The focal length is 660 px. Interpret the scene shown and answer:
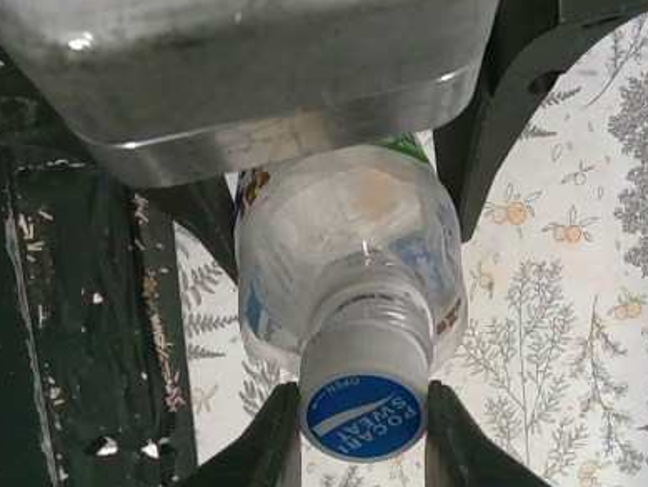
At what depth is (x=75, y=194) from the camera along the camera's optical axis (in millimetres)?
383

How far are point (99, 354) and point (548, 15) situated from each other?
342 mm

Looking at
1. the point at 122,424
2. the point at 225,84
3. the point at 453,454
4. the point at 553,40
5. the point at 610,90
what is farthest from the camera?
the point at 122,424

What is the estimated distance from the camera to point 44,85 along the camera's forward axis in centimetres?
5.4

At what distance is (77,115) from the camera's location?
0.057 metres

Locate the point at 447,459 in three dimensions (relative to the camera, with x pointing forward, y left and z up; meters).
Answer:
(0.094, -0.018, -0.032)

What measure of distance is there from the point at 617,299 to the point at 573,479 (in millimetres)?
119

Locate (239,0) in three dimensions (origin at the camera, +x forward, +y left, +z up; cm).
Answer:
(5.0, 0.6, 1.7)

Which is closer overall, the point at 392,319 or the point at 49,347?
the point at 392,319

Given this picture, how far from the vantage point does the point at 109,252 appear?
38.7 cm

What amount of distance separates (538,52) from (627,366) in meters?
0.312

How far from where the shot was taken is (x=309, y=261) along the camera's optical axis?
0.551ft

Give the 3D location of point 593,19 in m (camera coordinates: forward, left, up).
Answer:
(0.113, -0.047, 0.038)

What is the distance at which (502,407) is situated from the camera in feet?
1.277

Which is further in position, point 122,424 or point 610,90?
point 122,424

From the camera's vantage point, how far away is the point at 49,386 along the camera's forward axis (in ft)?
1.287

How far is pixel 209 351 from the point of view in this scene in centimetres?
38.7

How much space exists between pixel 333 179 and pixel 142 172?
0.344 feet

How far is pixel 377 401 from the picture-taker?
13.4cm

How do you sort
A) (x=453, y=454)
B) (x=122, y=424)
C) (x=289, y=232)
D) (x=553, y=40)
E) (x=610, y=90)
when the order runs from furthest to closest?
(x=122, y=424)
(x=610, y=90)
(x=289, y=232)
(x=553, y=40)
(x=453, y=454)

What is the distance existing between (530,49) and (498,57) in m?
0.012

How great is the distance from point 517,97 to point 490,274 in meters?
0.238
